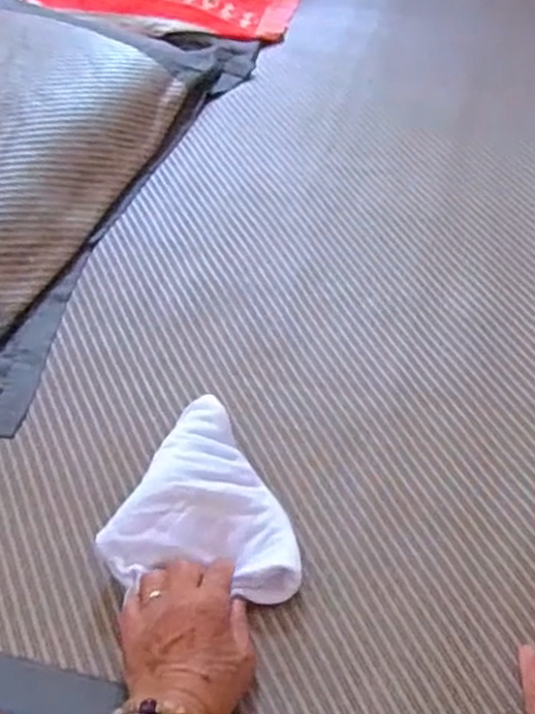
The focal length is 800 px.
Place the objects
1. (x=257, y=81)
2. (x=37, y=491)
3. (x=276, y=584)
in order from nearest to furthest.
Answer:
(x=276, y=584) < (x=37, y=491) < (x=257, y=81)

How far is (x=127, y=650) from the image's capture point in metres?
0.601

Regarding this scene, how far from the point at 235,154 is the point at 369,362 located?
39.0 cm

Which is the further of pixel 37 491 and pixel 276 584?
pixel 37 491

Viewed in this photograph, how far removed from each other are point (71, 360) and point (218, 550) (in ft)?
0.904

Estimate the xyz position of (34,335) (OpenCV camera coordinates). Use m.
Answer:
(-0.239, -0.026, 0.849)

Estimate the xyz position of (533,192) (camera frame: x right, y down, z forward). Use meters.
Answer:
(0.321, -0.199, 0.921)

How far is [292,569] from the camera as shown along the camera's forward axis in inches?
25.19

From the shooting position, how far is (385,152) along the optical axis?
3.328 feet

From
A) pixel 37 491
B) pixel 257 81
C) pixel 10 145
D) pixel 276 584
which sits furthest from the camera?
pixel 257 81

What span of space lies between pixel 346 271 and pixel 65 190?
1.072 feet

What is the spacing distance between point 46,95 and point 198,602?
668mm

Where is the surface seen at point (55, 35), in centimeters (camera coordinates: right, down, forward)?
(-28.8, -44.1, 107.2)

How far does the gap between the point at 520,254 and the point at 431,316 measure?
0.136 m

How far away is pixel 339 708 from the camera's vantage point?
1.940 feet

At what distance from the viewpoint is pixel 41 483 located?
734mm

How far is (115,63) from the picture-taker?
1.054 meters

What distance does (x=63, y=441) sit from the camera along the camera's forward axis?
765 millimetres

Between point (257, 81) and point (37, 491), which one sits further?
point (257, 81)

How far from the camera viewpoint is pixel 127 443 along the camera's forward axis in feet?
2.483

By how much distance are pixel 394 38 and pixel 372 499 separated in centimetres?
84.0

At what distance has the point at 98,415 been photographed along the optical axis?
0.783 metres
